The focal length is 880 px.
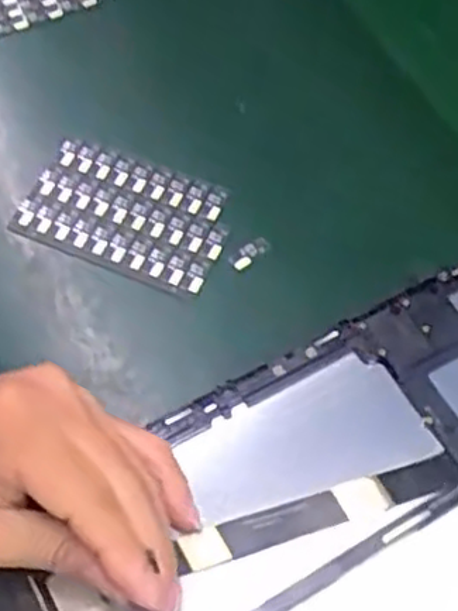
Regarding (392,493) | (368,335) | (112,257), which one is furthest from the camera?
(112,257)

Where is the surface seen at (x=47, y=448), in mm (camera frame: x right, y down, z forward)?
(-58, 46, 281)

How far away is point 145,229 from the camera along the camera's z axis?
431 millimetres

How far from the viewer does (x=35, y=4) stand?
51.4cm

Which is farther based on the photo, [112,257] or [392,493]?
[112,257]

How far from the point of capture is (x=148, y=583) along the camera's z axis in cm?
28.1

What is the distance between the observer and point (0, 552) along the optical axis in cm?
29.2

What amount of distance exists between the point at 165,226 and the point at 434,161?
16.9 centimetres

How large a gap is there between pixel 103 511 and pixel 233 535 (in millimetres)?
66

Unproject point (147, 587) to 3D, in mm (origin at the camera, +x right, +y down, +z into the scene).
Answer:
(-27, 92, 280)

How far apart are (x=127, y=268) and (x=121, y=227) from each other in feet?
0.076

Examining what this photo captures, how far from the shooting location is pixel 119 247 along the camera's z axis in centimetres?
42.3

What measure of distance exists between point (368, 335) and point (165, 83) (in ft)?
1.576

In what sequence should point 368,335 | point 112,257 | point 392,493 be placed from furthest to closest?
point 112,257
point 368,335
point 392,493

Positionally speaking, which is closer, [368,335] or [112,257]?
[368,335]

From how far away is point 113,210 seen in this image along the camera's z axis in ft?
1.429

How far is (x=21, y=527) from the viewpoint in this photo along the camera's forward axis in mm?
294

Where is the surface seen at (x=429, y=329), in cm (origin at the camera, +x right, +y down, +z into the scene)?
(8.3, 1.0, 36.5)

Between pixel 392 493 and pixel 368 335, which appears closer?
pixel 392 493

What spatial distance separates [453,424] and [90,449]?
145 mm

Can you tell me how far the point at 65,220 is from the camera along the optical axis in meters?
0.434

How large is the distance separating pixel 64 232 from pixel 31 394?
6.14 inches

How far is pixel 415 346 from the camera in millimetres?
363
